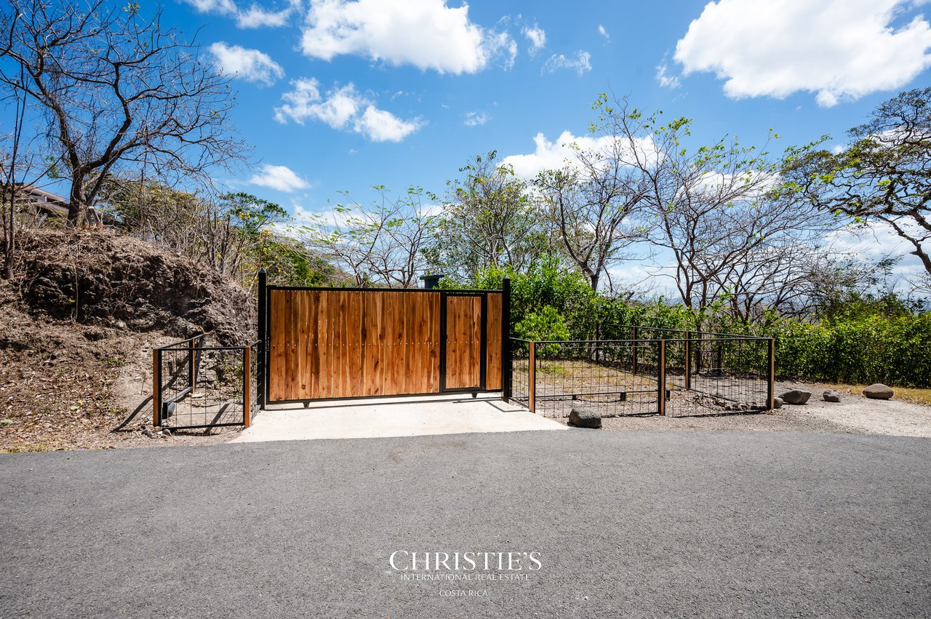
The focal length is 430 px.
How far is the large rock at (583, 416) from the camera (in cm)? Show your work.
Edge pixels: (568, 416), (601, 419)
True span ≈ 39.1 cm
Span in the image = sqrt((601 - 568)^2 + (419 - 416)^2) = 33 px
Depth = focal length * true span / span in the image = 430 * 39.1 / 33 = 509.5 cm
